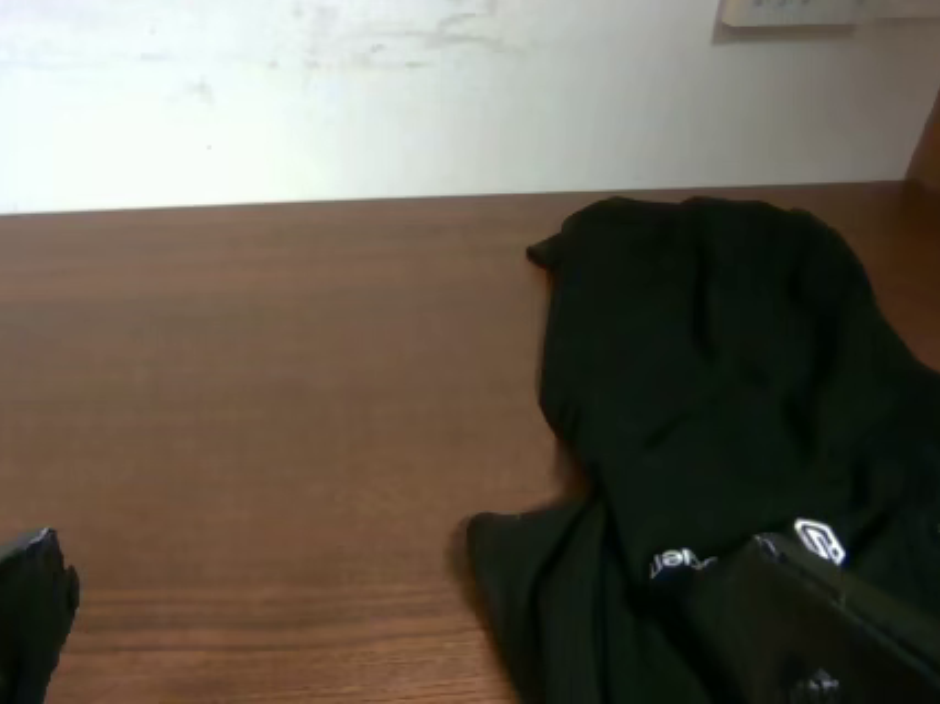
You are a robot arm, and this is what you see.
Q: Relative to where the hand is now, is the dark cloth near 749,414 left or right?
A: right
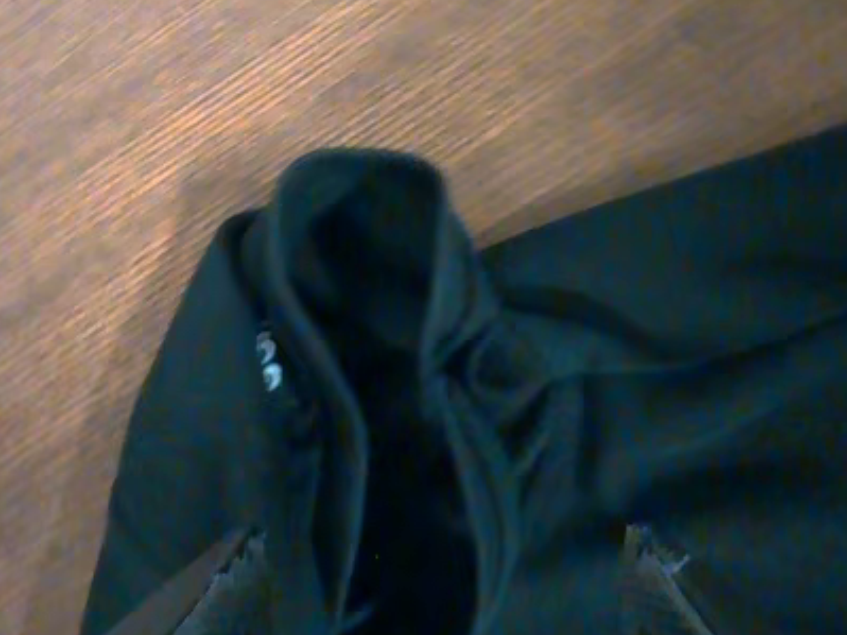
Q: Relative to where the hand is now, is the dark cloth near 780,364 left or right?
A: right
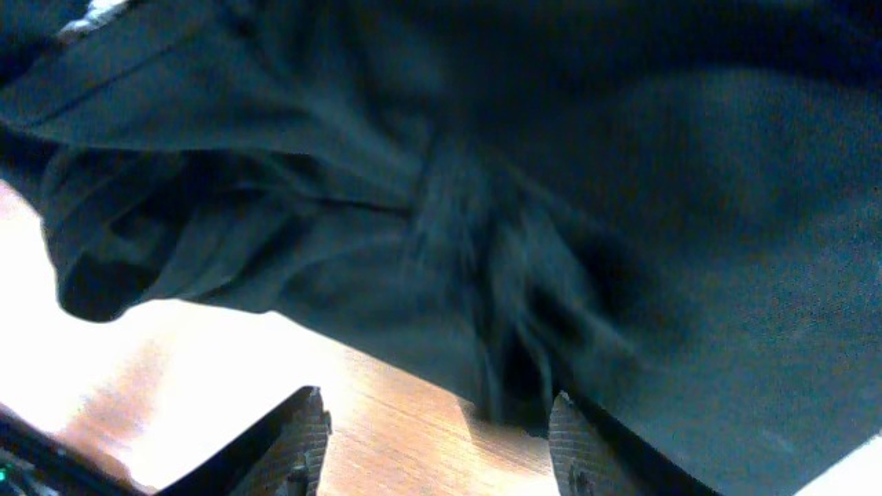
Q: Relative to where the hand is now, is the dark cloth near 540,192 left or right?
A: right
